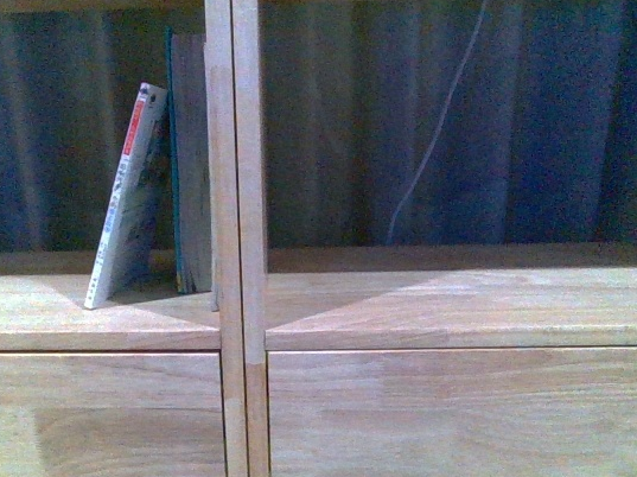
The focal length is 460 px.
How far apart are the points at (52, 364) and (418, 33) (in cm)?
71.5
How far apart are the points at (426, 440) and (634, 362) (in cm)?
18.3
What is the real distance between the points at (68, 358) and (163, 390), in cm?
8.4
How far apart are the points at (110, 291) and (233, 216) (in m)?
0.181
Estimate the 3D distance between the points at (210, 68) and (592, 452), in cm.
45.0
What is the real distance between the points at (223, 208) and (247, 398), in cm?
16.8
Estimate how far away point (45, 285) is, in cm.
46.4
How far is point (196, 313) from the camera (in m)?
0.425
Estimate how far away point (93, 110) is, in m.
0.849
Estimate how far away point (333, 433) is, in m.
0.421
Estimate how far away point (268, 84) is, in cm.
64.4
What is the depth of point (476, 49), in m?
0.664
